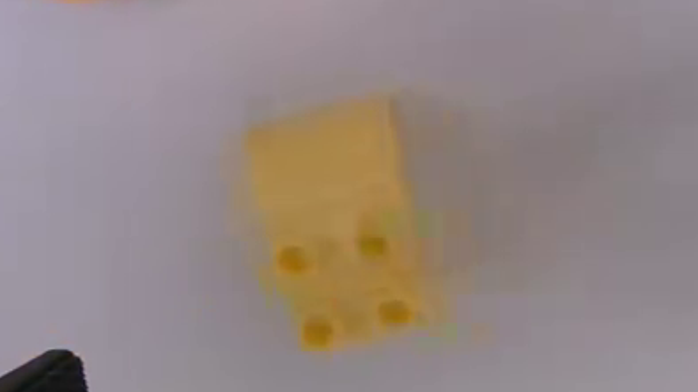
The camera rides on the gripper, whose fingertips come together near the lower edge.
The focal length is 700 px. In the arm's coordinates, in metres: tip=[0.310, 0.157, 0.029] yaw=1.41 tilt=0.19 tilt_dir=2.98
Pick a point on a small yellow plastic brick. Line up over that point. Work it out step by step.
Small yellow plastic brick: pixel (330, 220)
Where the gripper would land: (421, 243)
Gap right in the image ≈ -0.018 m
Gap up in the image ≈ 0.005 m
Image right, in the arm's axes = (cos(yaw), sin(yaw)) = (cos(1.41), sin(1.41)) = (0.160, 0.987)
Image up, in the arm's axes = (-sin(yaw), cos(yaw)) = (-0.987, 0.160)
Move = gap right · image right + gap up · image up = -0.018 · (0.160, 0.987) + 0.005 · (-0.987, 0.160) = (-0.008, -0.017) m
Goal = tip + move = (0.310, 0.157) + (-0.008, -0.017) = (0.302, 0.140) m
Length of the move = √((-0.008)² + (-0.017)²) = 0.019 m
Lined up already (within 0.02 m)? 0.019 < 0.02, so yes
